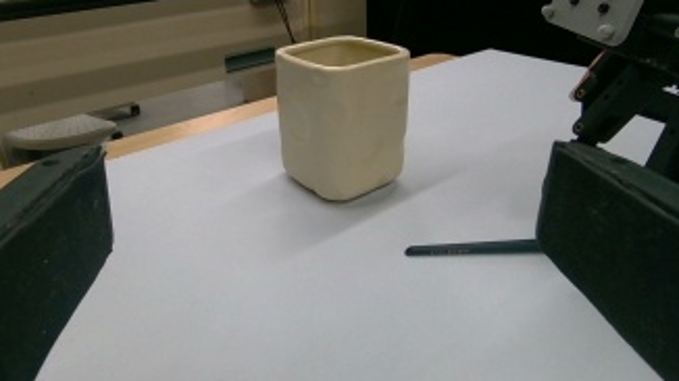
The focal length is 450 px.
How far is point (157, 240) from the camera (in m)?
0.318
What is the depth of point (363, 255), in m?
0.290
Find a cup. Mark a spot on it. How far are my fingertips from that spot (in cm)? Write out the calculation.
Where the fingertips would meet: pixel (314, 161), depth ~ 11.4 cm
Cup: pixel (340, 73), depth ~ 29.6 cm
Forward = object depth - fingertip depth = 29.6 - 11.4 = 18.2 cm
Right of the fingertips ~ 3.3 cm
Down from the fingertips ~ -4.5 cm
Distance = sqrt(forward**2 + right**2 + down**2) = sqrt(18.2**2 + 3.3**2 + (-4.5)**2) = 19.0 cm
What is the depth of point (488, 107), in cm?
50.3
